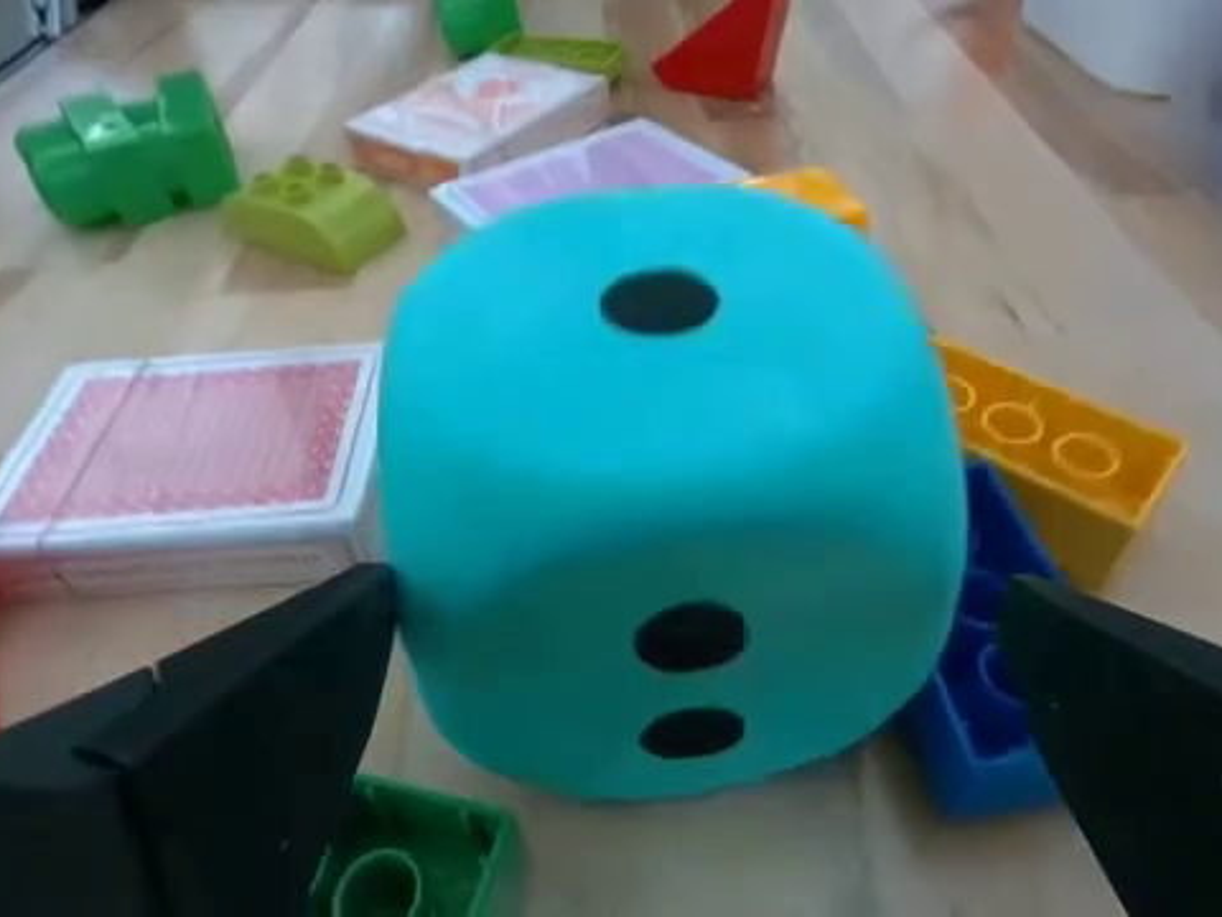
The distance from the camera to the cyan die is 0.092 metres.
The cyan die measures 0.074 metres across.
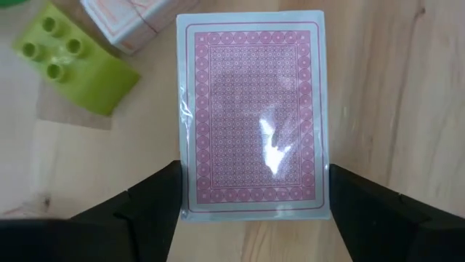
The distance from the camera to the pink-backed card pack is 0.101 metres.
The lime studded brick measures 0.031 metres across.
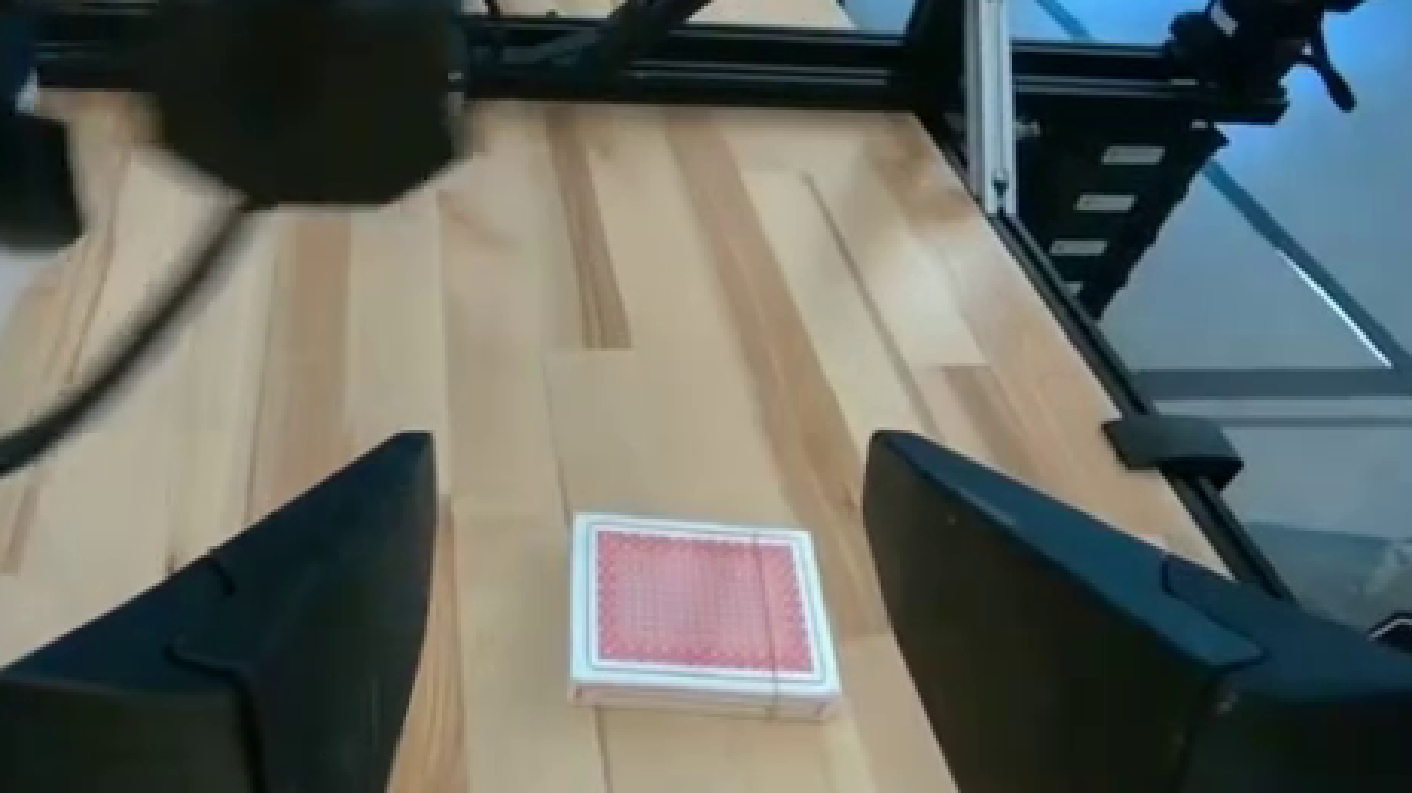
The distance from the camera to the pink card pack is 0.346 metres.
The pink card pack measures 0.063 metres across.
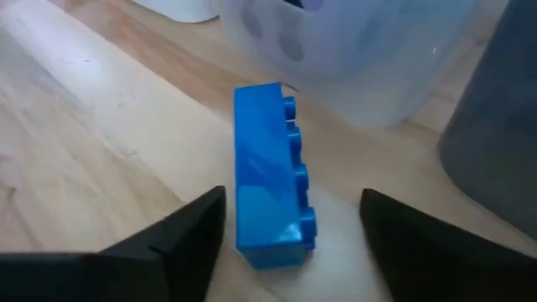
The distance from the camera to the blue brick is 0.086 metres.
The blue brick measures 0.024 metres across.
